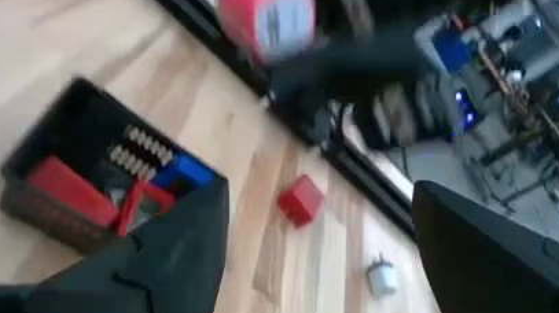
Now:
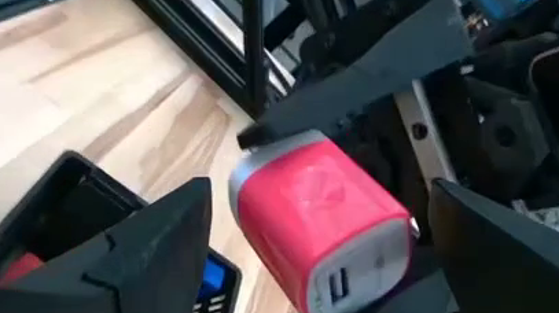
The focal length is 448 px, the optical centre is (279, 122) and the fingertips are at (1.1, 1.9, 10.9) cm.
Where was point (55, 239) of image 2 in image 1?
[69, 153]
